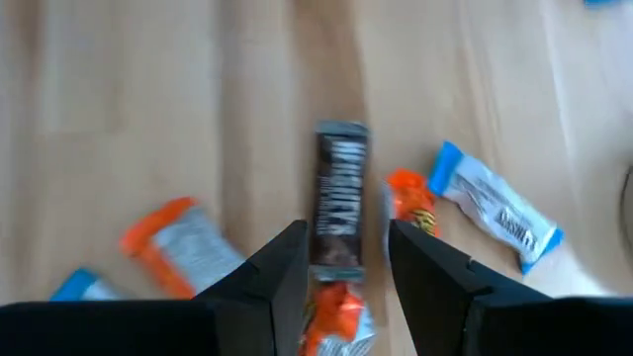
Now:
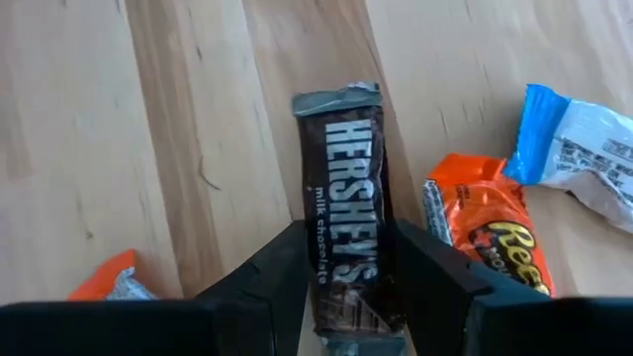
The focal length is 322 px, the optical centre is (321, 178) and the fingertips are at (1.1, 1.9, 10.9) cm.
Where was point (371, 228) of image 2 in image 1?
[354, 204]
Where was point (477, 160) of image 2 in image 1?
[413, 176]
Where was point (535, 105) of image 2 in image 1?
[446, 152]
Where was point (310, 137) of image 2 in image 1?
[323, 146]
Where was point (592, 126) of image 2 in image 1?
[471, 169]
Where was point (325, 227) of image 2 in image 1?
[326, 201]
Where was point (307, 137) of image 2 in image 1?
[321, 146]
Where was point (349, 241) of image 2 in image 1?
[340, 211]
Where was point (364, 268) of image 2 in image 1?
[348, 228]
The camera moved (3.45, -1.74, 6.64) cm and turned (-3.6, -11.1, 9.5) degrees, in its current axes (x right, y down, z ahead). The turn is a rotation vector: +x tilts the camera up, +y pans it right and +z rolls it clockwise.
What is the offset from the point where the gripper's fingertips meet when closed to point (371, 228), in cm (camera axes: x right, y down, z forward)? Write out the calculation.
Match in image 1: (354, 204)
Lens distortion: small
Without the rotation = (354, 204) rotated by (3.6, 11.1, -9.5) degrees = (421, 173)
Disparity in y = 173 - 228 = -55 px
Pixels from centre = 173 - 178 = -5 px
Depth = (focal length * move down - pixels from centre * move ahead) / disparity = (322 * (-1.74) - (-5) * 6.64) / (-55) = (-560.28 - (-33.2)) / (-55) = -527.08 / (-55) = 9.6 cm
Right of the camera = (x - centre x) * depth / focal length = (371 - 321) * 9.6 / 322 = 1.5 cm
Down from the camera = (y - centre y) * depth / focal length = (228 - 178) * 9.6 / 322 = 1.5 cm
Offset = (right, down, depth) - fingertips = (1.5, 1.5, 9.6) - (1.1, 1.9, 10.9) = (0.4, -0.4, -1.3) cm
Between the fingers? yes
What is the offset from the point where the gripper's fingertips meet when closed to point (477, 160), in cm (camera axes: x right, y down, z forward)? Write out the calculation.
Match in image 1: (413, 176)
Lens distortion: small
Without the rotation = (413, 176) rotated by (3.6, 11.1, -9.5) degrees = (482, 133)
Disparity in y = 133 - 160 = -27 px
Pixels from centre = 133 - 178 = -45 px
Depth = (focal length * move down - pixels from centre * move ahead) / disparity = (322 * (-1.74) - (-45) * 6.64) / (-27) = (-560.28 - (-298.8)) / (-27) = -261.48 / (-27) = 9.7 cm
Right of the camera = (x - centre x) * depth / focal length = (477 - 321) * 9.7 / 322 = 4.7 cm
Down from the camera = (y - centre y) * depth / focal length = (160 - 178) * 9.7 / 322 = -0.5 cm
Offset = (right, down, depth) - fingertips = (4.7, -0.5, 9.7) - (1.1, 1.9, 10.9) = (3.6, -2.4, -1.2) cm
Between the fingers? no
